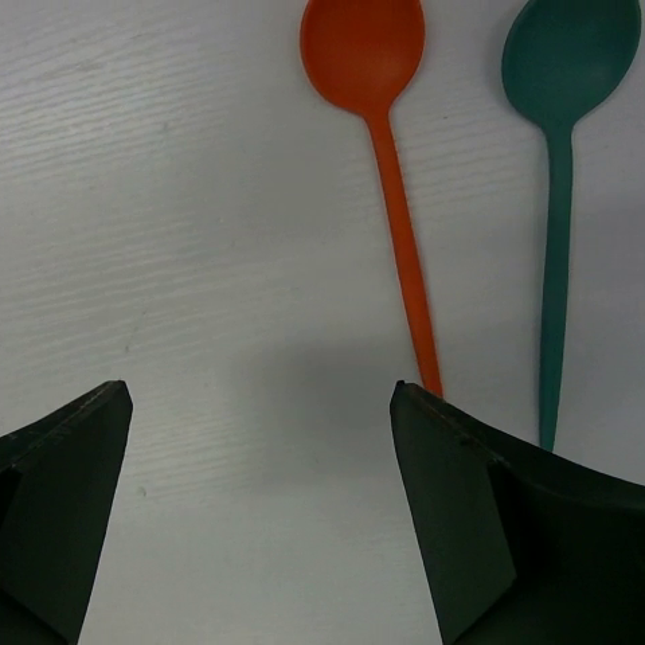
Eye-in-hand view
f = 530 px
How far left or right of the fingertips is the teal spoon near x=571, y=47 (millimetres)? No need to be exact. right by 98
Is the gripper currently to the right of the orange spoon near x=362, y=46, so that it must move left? no
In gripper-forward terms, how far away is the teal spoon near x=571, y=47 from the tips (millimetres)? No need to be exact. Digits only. 91
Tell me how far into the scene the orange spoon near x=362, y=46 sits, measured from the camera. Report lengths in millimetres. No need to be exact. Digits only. 171
